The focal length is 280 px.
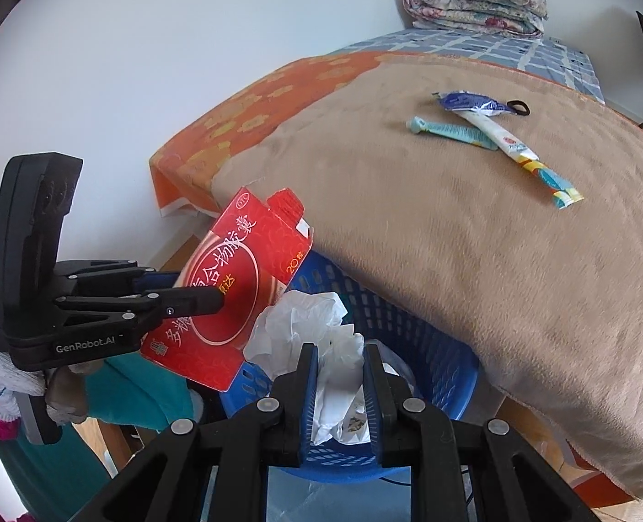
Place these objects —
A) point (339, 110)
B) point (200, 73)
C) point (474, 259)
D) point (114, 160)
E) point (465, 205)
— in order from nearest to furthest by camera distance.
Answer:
point (474, 259) < point (465, 205) < point (339, 110) < point (114, 160) < point (200, 73)

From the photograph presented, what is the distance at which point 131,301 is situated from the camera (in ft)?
0.41

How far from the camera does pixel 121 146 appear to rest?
0.61m

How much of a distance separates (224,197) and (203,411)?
341 mm

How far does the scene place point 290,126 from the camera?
39.5cm

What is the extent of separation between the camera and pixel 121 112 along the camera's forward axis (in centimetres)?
56.7

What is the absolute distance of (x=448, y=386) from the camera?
0.24m

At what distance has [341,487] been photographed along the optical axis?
0.34 m

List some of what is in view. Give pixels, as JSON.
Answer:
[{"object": "black hair tie", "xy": [518, 106]}]

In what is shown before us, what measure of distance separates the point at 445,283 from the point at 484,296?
30mm

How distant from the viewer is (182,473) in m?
0.04

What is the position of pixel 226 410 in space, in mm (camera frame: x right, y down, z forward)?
(-89, 134, 221)

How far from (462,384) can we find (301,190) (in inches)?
9.41

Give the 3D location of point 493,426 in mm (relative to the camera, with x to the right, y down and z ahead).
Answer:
(47, 45, 57)

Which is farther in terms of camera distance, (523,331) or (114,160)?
(114,160)

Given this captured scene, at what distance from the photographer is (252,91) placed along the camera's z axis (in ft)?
2.31

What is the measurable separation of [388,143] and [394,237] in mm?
137

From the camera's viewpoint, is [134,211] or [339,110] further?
[134,211]
